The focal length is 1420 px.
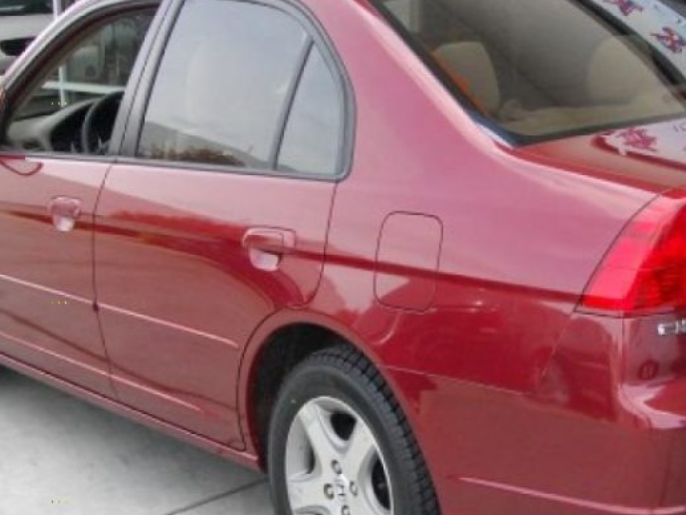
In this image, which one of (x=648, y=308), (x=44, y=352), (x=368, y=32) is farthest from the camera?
(x=44, y=352)

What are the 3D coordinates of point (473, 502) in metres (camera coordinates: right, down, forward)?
(0.30, 0.57, 3.29)

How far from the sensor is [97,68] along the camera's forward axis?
21.3 ft

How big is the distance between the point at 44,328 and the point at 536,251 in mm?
2273

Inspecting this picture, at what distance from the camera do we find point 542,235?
3119mm

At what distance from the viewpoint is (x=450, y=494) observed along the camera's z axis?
3.34 meters

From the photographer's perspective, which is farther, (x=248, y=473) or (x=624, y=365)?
(x=248, y=473)

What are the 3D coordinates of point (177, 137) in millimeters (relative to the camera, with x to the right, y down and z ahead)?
(-493, -357, 4295)

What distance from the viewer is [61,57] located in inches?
199

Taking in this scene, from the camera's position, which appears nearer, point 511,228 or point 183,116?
point 511,228

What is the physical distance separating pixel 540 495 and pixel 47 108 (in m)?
2.80

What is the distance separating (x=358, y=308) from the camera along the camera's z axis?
3.49 meters

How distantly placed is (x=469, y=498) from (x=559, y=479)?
274 mm

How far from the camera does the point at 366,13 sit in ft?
12.4

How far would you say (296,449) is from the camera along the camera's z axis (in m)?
3.85

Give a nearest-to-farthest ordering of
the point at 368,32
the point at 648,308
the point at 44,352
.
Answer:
the point at 648,308 → the point at 368,32 → the point at 44,352

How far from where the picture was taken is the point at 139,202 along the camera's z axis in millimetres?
4265

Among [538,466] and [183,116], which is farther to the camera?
[183,116]

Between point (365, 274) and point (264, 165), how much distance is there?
0.60 m

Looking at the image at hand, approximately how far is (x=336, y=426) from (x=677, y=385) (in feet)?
3.57

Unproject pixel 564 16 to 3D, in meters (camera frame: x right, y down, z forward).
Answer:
(0.63, -0.68, 4.02)

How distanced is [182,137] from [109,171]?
316 mm

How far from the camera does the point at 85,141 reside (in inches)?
191
